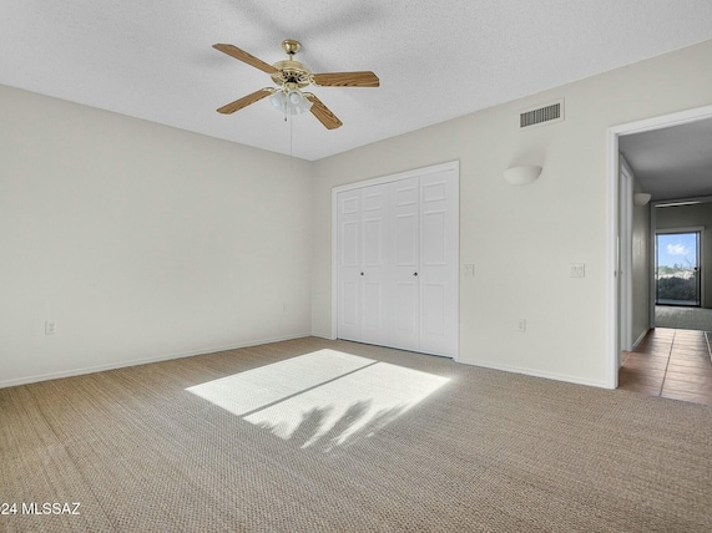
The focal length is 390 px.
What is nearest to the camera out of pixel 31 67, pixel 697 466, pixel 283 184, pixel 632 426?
pixel 697 466

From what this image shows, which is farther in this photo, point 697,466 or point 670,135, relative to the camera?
point 670,135

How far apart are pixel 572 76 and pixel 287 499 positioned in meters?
3.77

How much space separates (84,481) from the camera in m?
1.94

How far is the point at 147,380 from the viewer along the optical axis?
3.67m

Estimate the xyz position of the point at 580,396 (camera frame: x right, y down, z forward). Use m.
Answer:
(1.80, 1.04, 3.02)

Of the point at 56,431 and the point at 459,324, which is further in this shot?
the point at 459,324

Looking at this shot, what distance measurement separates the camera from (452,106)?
3879 mm

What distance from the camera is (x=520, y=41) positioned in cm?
274

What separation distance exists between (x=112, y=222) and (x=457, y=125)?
3795 millimetres

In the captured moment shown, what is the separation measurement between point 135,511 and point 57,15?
298cm

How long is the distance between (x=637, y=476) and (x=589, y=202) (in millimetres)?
2233

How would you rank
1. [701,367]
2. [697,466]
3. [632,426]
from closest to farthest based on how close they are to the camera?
[697,466] < [632,426] < [701,367]

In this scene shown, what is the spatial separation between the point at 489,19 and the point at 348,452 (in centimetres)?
285

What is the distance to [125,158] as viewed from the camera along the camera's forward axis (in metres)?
4.19

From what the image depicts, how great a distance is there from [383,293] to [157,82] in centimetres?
330

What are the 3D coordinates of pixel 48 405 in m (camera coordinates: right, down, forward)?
(-2.34, 1.06, 3.03)

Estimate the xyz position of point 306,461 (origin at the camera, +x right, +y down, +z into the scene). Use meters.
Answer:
(-0.27, 1.05, 2.09)

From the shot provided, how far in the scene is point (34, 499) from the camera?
1.80 meters

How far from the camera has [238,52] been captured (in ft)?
7.56

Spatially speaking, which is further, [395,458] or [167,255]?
[167,255]

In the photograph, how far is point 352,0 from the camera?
7.74 feet

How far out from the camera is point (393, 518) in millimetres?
1601
